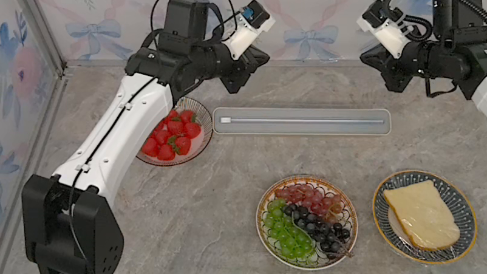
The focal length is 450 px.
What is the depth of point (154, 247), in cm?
91.4
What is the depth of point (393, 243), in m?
0.902
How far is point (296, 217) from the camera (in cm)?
90.9
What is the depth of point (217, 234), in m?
0.928
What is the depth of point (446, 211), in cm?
92.4
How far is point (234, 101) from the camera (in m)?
1.143
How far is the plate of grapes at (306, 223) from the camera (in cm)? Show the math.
Real span ≈ 19.7 cm
Edge pixels: (306, 175), (306, 271)
Apparent span = 271 − 175 = 96 px
Distance from the camera = focal length × real span ÷ apparent span = 450 × 19.7 ÷ 96 = 92.3 cm
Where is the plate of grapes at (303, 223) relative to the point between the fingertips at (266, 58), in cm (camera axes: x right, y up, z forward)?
7.5, -31.7, 7.1
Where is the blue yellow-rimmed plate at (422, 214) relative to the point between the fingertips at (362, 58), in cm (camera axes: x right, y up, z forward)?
14.1, -30.6, 8.4
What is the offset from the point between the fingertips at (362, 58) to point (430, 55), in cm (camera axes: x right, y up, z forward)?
6.6, -1.3, -14.5
